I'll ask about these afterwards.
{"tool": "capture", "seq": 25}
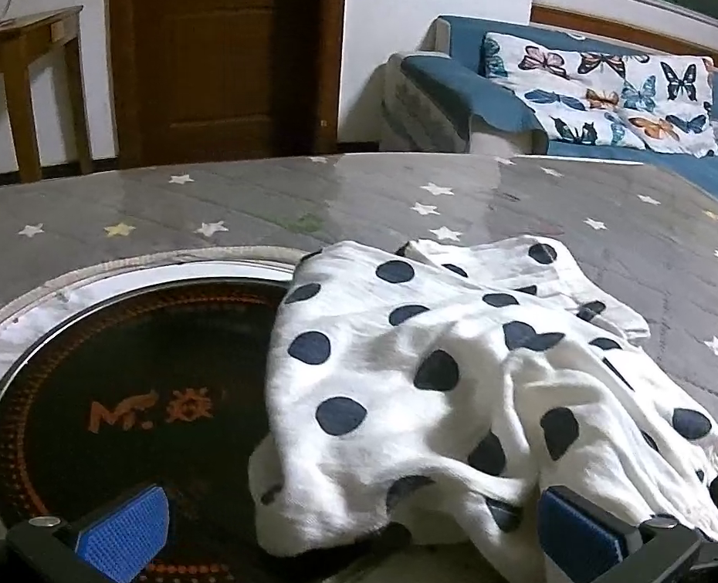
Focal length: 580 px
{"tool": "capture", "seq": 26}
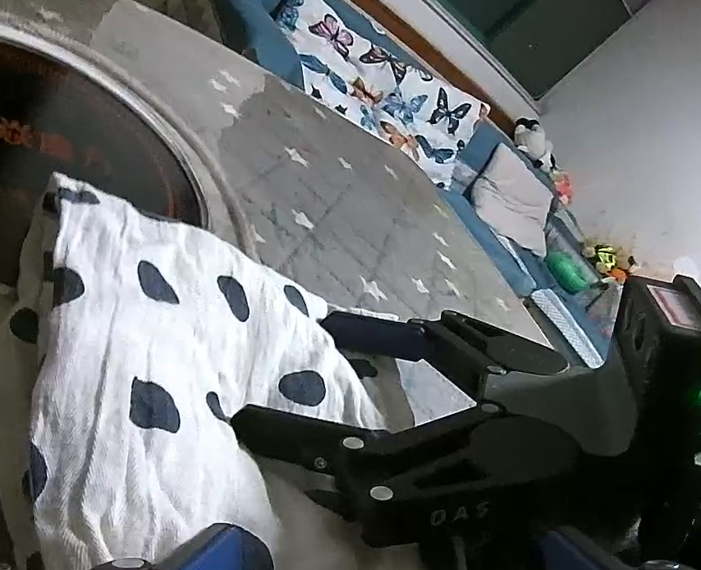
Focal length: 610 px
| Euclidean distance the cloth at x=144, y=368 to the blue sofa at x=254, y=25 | 61.3 inches |
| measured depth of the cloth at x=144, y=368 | 6.7 inches |
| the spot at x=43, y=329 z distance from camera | 6.2 inches |
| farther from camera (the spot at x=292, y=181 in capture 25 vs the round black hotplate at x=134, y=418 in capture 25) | the spot at x=292, y=181 in capture 25 |
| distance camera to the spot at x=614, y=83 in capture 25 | 79.9 inches |
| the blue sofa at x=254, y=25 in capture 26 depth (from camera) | 60.3 inches |
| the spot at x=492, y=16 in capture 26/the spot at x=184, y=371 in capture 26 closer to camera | the spot at x=184, y=371 in capture 26 |
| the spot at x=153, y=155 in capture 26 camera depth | 13.9 inches |
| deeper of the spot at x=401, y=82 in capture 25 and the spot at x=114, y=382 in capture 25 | the spot at x=401, y=82 in capture 25 |
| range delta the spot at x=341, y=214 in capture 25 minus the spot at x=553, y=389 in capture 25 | 10.1 inches |
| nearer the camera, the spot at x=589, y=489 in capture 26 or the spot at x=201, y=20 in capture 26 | the spot at x=589, y=489 in capture 26 |
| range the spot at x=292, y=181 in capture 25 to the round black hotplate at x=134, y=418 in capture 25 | 11.8 inches |
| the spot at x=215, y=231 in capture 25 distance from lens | 16.4 inches |
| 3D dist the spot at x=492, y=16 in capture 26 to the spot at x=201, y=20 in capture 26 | 87.7 inches |
